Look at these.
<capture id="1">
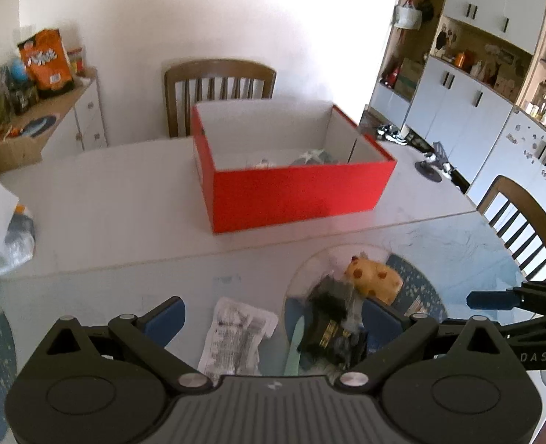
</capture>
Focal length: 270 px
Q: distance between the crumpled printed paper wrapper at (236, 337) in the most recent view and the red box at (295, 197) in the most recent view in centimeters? Approximately 19.9cm
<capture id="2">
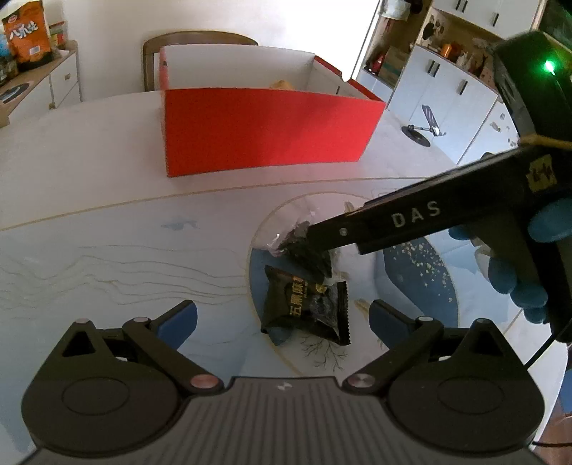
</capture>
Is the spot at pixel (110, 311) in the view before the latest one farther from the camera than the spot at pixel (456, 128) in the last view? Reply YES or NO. NO
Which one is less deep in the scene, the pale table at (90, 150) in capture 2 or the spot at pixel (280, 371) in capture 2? The spot at pixel (280, 371) in capture 2
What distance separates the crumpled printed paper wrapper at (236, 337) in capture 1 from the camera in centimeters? Approximately 25.9cm
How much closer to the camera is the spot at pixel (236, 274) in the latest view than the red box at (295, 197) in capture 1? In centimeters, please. 14.3cm
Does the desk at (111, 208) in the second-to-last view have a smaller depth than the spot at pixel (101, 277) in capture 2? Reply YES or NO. NO
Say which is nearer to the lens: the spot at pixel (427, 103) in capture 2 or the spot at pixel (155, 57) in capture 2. The spot at pixel (155, 57) in capture 2
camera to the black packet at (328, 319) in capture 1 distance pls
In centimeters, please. Approximately 27.9cm
